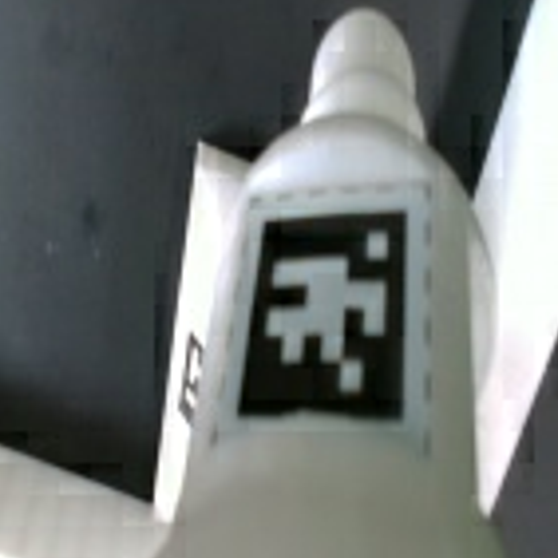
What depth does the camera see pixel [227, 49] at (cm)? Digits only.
19.5
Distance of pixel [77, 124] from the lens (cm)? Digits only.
20.1
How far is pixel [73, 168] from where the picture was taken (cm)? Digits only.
20.5
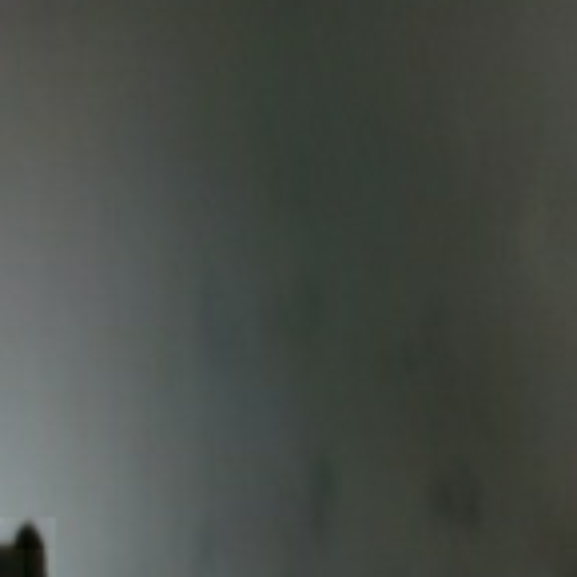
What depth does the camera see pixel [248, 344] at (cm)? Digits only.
19.8
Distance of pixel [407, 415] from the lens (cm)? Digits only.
19.9
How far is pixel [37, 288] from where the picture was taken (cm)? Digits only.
19.8
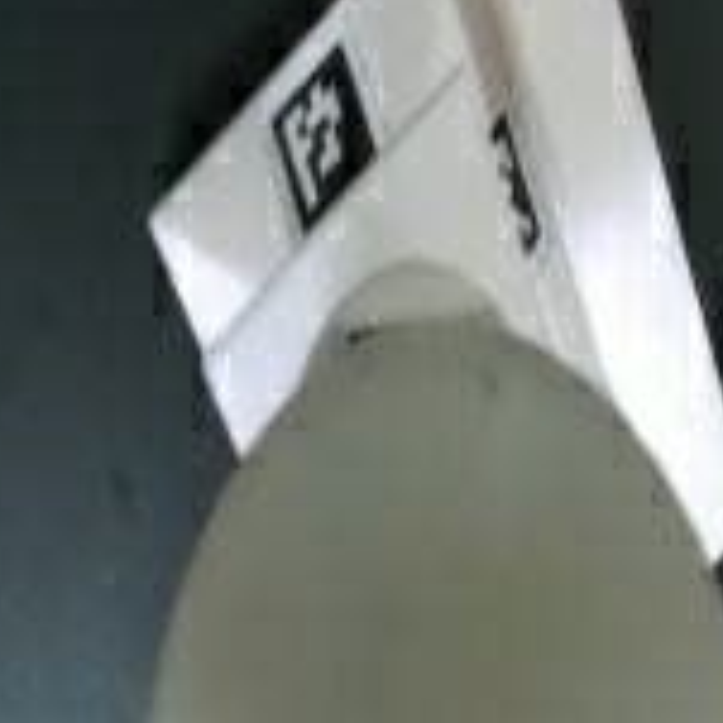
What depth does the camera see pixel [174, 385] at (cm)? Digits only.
20.4
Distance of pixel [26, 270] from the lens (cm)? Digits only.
19.8
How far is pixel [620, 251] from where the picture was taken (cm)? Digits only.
17.3
